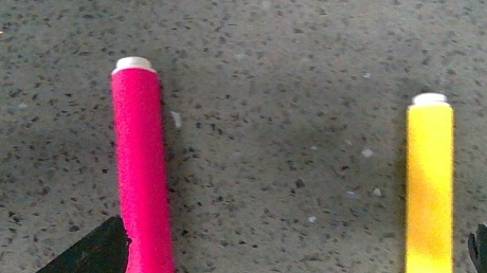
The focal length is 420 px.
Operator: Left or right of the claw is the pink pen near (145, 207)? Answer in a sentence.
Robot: Measured against the claw, the pink pen near (145, 207) lies left.
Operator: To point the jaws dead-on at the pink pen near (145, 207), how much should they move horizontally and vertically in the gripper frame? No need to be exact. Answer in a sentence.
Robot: The gripper should go 0.05 metres to the left and 0.02 metres down.
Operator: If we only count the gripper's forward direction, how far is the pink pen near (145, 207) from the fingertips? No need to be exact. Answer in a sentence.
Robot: Along where the gripper points, the separation between its tips and the pink pen near (145, 207) is 0.03 metres.
